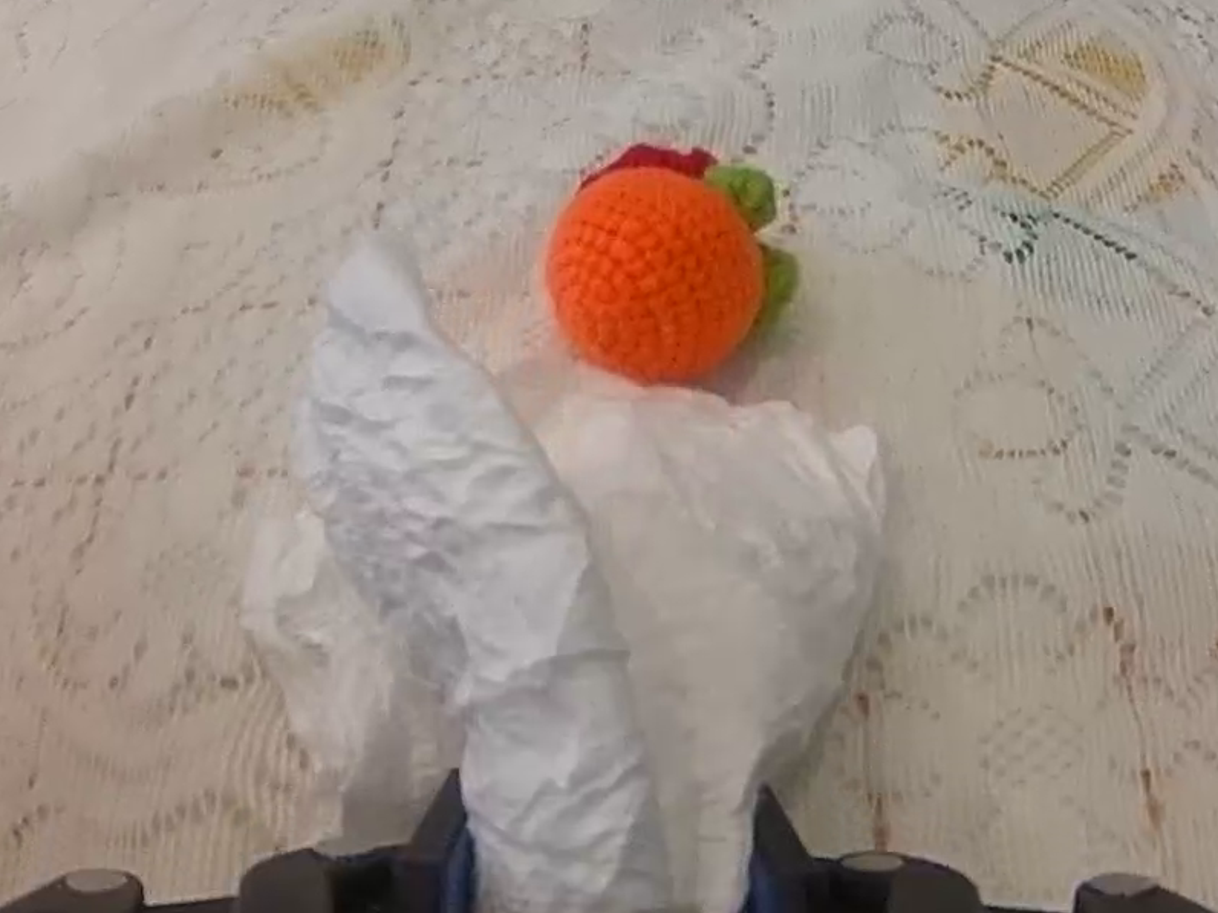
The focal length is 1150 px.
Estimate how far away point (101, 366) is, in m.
0.238
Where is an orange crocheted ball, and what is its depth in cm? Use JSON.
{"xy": [651, 262], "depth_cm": 20.6}
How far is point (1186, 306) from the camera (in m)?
0.240
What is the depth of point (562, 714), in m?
0.108
